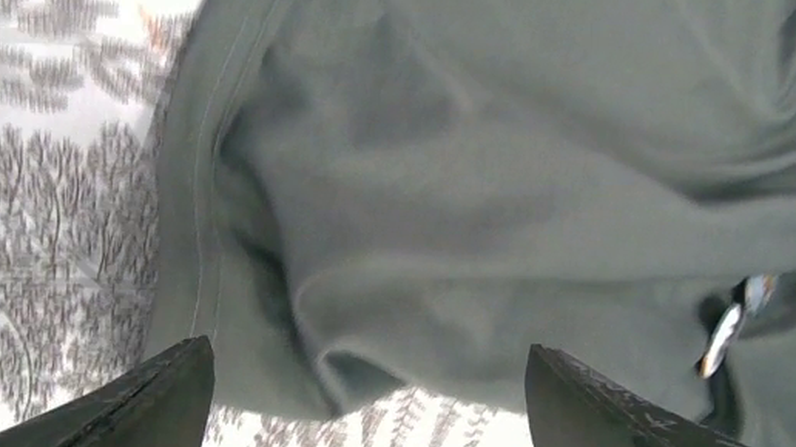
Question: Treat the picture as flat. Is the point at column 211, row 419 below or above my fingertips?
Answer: below

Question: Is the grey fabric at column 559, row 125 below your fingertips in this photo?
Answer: no

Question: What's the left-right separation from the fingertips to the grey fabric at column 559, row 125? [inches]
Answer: right by 2.9

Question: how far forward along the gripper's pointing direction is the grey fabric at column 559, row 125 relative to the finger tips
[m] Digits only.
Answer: 0.133

